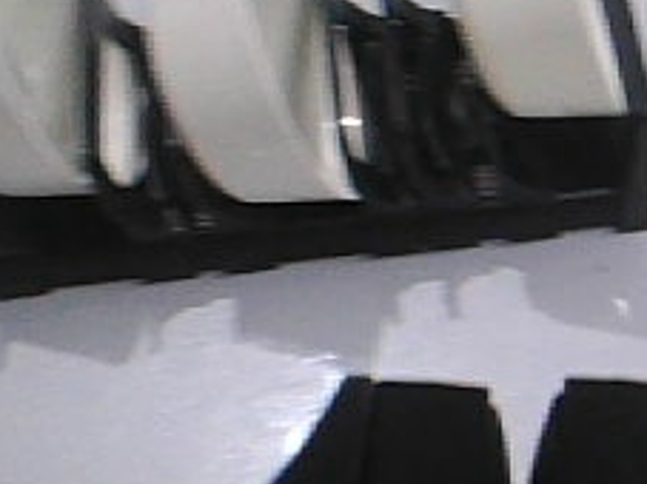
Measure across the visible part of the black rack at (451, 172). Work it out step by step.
True span ≈ 11.5 cm
Edge pixels: (113, 12), (142, 278)
Span in the image = √((142 − 113)² + (278 − 12)²) = 268 px
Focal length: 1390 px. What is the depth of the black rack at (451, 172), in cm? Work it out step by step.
Distance = focal length × true span / span in the image = 1390 × 11.5 / 268 = 59.6 cm
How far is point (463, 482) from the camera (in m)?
0.102
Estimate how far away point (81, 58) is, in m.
0.559
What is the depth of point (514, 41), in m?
0.518
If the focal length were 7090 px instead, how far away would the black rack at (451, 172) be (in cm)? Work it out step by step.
Distance = focal length × true span / span in the image = 7090 × 11.5 / 268 = 304.2 cm
